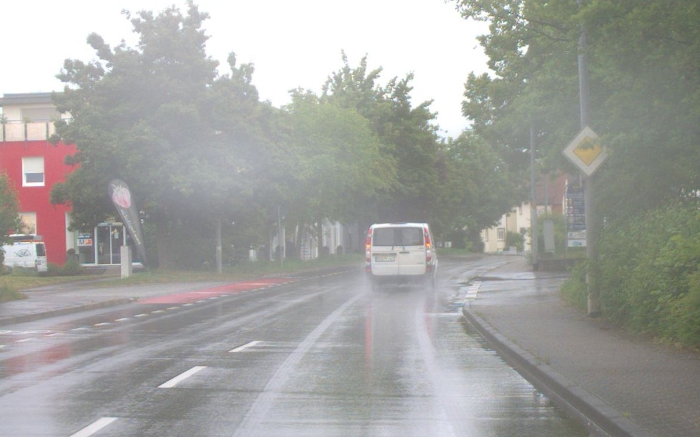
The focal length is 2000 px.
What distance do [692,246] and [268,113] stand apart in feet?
147

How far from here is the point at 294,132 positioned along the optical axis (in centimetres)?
7445

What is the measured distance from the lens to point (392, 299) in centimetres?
5341

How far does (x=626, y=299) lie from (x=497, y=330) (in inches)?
105

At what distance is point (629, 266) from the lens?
28.3 m

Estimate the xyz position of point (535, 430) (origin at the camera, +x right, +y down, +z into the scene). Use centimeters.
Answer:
(287, 324, 3086)

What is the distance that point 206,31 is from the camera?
67660 mm

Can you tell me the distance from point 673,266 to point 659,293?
1.53ft

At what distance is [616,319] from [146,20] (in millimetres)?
41379

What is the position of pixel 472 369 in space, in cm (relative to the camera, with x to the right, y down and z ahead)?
(190, 232, 3101)

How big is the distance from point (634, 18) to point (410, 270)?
115 ft

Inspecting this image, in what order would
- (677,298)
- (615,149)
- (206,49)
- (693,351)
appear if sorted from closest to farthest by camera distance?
(693,351), (677,298), (615,149), (206,49)

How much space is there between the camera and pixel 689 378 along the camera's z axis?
18681mm

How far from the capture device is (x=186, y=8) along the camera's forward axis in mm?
71064

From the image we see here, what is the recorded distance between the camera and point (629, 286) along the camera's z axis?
28.8m

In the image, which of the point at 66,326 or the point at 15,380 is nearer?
the point at 66,326

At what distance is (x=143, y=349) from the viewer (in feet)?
220

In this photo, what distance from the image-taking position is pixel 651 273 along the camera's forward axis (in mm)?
26343

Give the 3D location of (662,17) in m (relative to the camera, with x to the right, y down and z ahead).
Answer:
(2.87, -1.84, 18.47)

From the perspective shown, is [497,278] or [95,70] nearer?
[497,278]

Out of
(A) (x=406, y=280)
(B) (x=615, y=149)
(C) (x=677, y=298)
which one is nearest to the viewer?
(C) (x=677, y=298)

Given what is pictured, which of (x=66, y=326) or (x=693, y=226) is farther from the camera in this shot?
(x=66, y=326)

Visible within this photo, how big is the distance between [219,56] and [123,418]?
173ft
